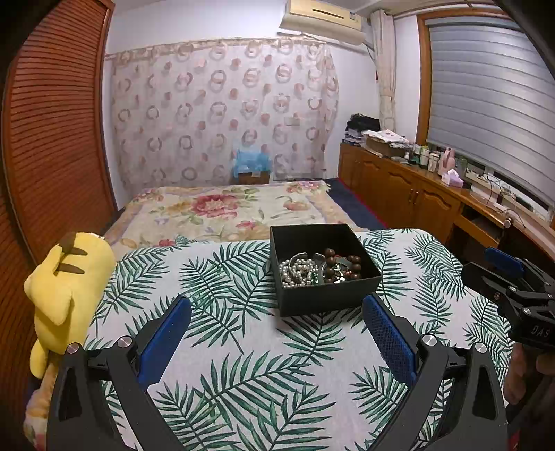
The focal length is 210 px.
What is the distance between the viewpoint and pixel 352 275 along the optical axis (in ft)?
0.925

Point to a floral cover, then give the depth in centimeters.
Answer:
(225, 208), 114.9 centimeters

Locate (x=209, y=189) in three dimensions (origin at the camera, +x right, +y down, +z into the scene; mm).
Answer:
(-457, -317, 1364)

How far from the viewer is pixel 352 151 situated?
198.1cm

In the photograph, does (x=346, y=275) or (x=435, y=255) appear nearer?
(x=346, y=275)

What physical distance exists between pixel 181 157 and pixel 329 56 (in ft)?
6.095

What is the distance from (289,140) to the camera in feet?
6.633

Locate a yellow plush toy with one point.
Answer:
(66, 295)

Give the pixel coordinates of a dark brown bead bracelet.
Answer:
(338,265)

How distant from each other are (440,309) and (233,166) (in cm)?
209.0

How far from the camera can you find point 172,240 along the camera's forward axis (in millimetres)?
858

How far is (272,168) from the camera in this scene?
2135 mm

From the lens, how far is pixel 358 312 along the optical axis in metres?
0.260

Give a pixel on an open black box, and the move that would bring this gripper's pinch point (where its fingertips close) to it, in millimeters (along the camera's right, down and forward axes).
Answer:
(325, 301), offset (59, 44, 115)

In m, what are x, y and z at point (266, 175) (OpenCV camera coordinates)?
(-0.101, -0.573, 1.966)

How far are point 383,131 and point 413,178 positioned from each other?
673mm

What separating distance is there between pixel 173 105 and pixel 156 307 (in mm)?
2021

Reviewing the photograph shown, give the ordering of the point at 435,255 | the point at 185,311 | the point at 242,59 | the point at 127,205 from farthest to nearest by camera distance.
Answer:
1. the point at 242,59
2. the point at 127,205
3. the point at 435,255
4. the point at 185,311

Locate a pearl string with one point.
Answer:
[296,272]

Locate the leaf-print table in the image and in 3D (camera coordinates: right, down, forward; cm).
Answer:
(243, 347), at (-3.8, 12.6, 21.6)

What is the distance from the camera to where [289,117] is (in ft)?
6.229

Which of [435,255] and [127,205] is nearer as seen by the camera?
[435,255]

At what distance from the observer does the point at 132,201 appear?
3.731ft
